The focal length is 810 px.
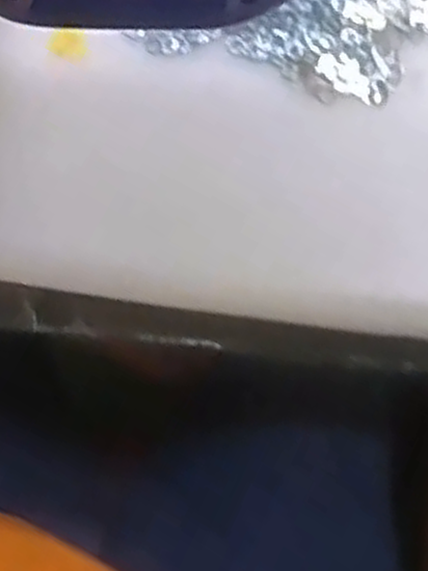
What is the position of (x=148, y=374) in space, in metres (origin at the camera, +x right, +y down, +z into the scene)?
(-0.051, 0.066, 0.642)

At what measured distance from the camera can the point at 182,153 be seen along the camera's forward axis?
49.3 centimetres

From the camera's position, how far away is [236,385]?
2.091ft

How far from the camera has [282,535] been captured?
611mm

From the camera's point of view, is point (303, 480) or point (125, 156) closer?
point (125, 156)

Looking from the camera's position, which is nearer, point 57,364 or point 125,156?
point 125,156

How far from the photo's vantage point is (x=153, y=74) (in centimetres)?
47.0

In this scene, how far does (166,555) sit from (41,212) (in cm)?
28.5

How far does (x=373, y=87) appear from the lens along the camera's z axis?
46.8cm

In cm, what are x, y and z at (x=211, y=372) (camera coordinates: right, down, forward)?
(-0.3, 6.4, 64.2)

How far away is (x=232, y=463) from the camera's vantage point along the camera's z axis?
630 millimetres

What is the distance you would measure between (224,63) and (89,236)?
132 mm

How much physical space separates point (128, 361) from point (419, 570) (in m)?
0.63

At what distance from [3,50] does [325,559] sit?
0.40m

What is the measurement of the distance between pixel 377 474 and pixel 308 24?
320 mm

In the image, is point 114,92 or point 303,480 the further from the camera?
point 303,480

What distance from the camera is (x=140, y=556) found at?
0.62 m

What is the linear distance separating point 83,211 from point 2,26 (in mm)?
118

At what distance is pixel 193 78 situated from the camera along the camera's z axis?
1.561 ft

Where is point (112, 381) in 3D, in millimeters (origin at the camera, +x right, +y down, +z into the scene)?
(-78, 72, 643)

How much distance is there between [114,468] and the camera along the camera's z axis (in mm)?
638
